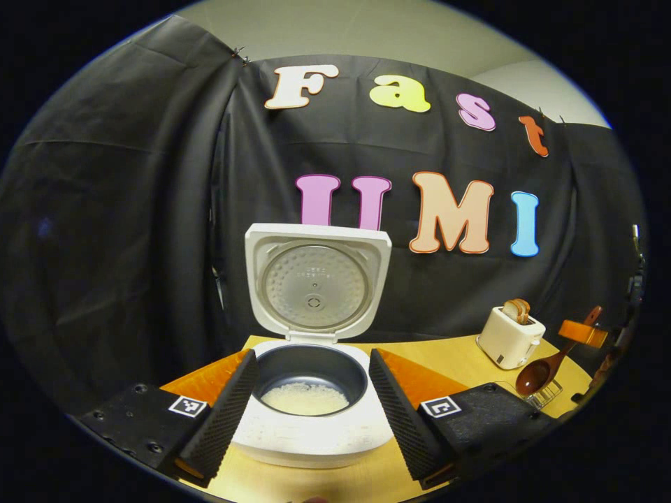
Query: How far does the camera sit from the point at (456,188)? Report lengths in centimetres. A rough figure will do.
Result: 64
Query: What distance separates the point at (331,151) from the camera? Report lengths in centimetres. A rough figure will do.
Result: 65
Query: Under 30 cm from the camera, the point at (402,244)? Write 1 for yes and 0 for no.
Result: 0
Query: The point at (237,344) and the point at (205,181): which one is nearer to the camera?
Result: point at (205,181)
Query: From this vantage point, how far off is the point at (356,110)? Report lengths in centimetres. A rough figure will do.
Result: 62
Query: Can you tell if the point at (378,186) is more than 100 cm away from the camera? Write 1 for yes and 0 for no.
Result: 0
